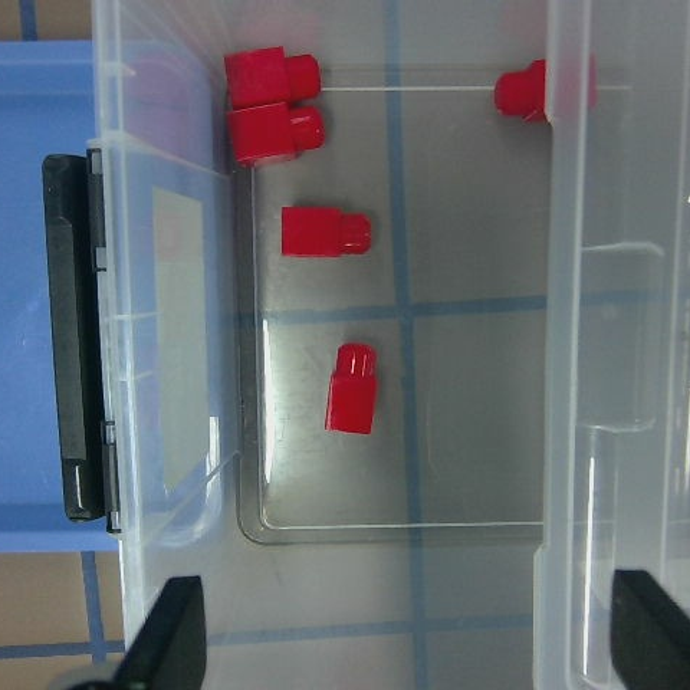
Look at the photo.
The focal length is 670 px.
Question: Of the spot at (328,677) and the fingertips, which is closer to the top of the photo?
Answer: the fingertips

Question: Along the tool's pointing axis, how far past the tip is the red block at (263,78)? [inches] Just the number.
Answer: 10.8

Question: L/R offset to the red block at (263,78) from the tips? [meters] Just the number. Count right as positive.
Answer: -0.069

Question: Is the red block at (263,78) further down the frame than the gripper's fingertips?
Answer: no

